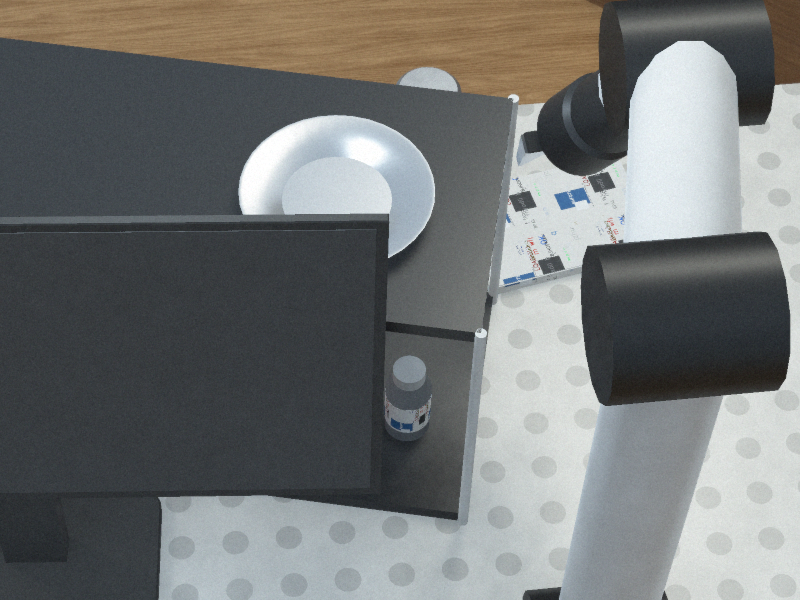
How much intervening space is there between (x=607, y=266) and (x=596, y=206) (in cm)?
84.2

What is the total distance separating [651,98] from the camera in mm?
1505

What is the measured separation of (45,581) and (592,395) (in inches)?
21.43

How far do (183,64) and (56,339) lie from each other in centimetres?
35.9

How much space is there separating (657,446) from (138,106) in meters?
0.633

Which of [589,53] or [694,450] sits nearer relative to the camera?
[694,450]

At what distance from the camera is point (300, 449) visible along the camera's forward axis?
1730mm

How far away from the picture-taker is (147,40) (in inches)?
132.47

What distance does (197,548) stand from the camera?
1.916 m

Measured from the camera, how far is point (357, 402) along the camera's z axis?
1.674 meters

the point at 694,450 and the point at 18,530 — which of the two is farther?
the point at 18,530

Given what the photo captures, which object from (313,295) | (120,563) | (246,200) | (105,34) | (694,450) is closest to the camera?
(694,450)

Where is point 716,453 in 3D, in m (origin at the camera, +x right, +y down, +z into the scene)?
(0.298, 0.145, 1.988)

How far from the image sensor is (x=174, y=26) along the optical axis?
3.384 metres

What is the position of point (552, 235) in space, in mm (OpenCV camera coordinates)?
(153, -65, 2118)

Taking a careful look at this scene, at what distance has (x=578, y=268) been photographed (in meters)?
2.099

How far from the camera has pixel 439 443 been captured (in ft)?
6.466
